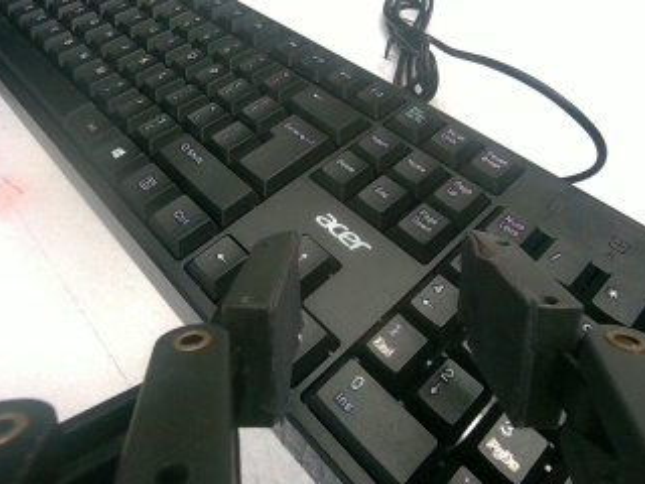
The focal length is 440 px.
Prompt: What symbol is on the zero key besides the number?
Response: The letters "Ins"

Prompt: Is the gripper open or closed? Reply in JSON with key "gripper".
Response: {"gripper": "open"}

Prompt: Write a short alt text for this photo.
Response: A robot gripper reaches over a black computer keyboard on a white surface.

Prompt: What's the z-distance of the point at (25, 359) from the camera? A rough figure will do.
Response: ~0.15 m

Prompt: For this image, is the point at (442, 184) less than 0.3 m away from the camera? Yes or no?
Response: yes

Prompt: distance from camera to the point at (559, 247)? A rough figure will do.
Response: ~0.14 m

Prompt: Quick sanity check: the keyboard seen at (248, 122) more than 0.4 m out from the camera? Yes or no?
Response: no

